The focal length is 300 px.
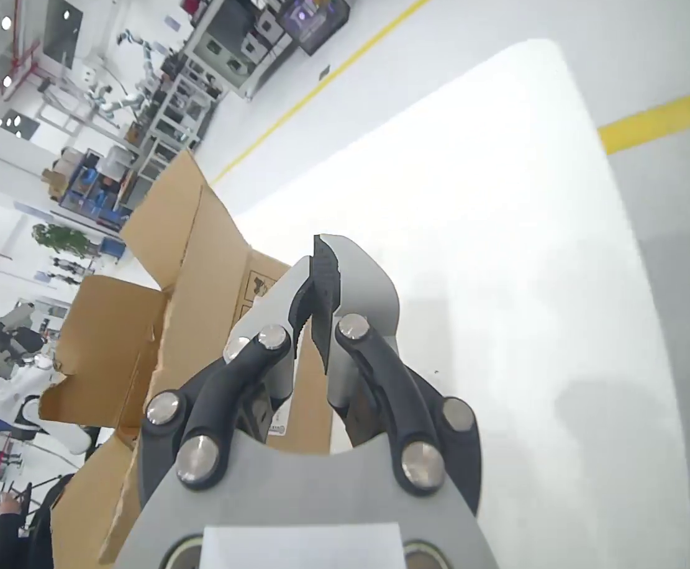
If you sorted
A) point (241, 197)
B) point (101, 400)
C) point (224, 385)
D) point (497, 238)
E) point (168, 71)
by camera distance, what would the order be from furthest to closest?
point (168, 71) → point (241, 197) → point (101, 400) → point (497, 238) → point (224, 385)

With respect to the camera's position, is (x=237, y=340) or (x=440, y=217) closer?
(x=237, y=340)

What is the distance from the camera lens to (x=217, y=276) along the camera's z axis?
0.843 ft

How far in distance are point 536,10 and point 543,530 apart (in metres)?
1.690

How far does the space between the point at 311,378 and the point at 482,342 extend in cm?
18.4

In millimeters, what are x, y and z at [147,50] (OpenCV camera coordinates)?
(-3186, -3766, 4091)

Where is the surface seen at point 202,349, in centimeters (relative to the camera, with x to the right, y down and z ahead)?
(-11.1, 5.1, 22.4)

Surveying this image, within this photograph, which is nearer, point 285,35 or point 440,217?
point 440,217

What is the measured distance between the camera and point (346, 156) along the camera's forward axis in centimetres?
52.4

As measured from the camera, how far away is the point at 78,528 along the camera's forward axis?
287 mm

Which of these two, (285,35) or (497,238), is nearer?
(497,238)

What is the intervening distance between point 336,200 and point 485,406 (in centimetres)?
36.8

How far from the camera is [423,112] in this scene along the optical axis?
0.426 meters

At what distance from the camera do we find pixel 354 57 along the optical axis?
1.963 meters

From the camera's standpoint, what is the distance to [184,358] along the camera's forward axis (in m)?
0.206

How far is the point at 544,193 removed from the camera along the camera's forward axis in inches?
11.06

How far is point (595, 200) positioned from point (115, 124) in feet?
20.043

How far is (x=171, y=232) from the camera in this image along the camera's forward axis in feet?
1.252

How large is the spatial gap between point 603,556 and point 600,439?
7.0 centimetres

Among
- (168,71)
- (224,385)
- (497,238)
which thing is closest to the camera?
(224,385)

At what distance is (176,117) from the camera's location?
14.079 feet

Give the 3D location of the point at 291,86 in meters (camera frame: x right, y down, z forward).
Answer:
(-0.505, -1.837, 2.579)

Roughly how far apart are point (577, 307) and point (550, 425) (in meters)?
0.090
